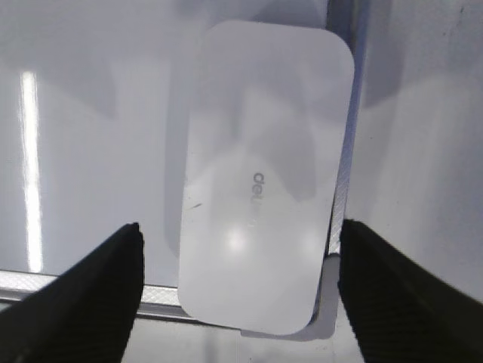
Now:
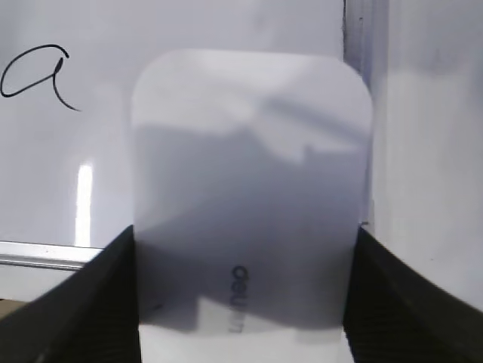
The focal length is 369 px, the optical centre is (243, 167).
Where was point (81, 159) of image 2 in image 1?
out of view
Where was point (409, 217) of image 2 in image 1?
[394, 235]
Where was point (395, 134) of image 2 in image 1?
[390, 126]
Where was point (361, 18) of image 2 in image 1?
out of view
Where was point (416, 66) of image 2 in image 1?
[433, 26]
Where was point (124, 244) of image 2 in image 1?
on the gripper
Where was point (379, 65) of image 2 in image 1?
[379, 20]
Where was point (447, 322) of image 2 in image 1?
on the gripper
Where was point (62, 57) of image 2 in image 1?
out of view
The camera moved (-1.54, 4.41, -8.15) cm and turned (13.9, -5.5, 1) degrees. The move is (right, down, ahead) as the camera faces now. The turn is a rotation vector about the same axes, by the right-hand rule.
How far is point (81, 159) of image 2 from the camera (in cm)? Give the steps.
Same point in image 1: out of view, so can't triangulate
Depth by eye: about 29.1 cm
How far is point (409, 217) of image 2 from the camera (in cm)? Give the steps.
Same point in image 1: (394, 235)
Lens distortion: small
Without the rotation = (394, 235) rotated by (-13.9, 5.5, -1) degrees = (454, 337)
Shift in y = 337 - 217 = 120 px
Pixels from centre = 337 - 167 = 170 px
Depth = (focal length * move down - pixels from centre * move ahead) / shift = (369 * 4.41 - 170 * (-8.15)) / 120 = (1627.29 - (-1385.5)) / 120 = 3012.79 / 120 = 25.1 cm
